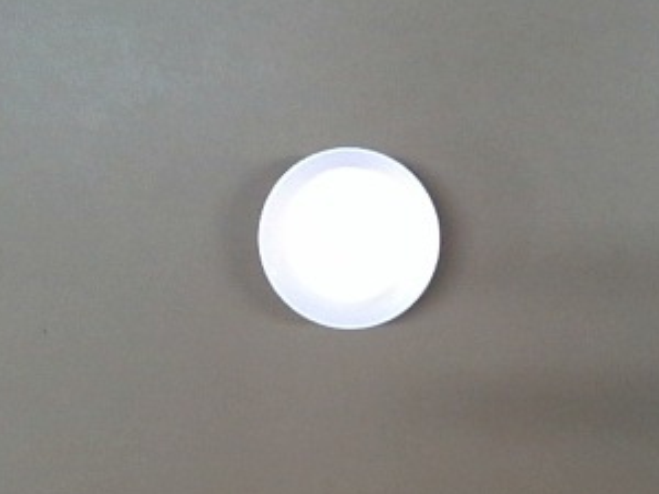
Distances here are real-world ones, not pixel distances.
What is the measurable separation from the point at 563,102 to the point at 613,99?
3.5 cm

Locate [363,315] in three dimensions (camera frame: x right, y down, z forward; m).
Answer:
(0.025, 0.049, 0.603)

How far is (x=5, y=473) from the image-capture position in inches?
25.27

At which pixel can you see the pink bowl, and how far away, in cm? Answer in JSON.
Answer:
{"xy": [350, 240], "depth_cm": 60.8}

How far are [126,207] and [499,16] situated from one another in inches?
11.40

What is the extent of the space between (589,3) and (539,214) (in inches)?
5.66

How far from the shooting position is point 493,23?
59.3 cm

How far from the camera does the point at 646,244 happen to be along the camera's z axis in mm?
601

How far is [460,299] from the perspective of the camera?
612mm

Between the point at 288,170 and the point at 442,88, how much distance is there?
120 mm

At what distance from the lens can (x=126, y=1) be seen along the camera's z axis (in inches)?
23.82

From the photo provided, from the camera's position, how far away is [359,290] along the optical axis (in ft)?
1.998

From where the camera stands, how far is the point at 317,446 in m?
0.628

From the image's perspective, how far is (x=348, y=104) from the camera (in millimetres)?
604

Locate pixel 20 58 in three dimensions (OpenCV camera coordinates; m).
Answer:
(-0.210, -0.127, 0.612)
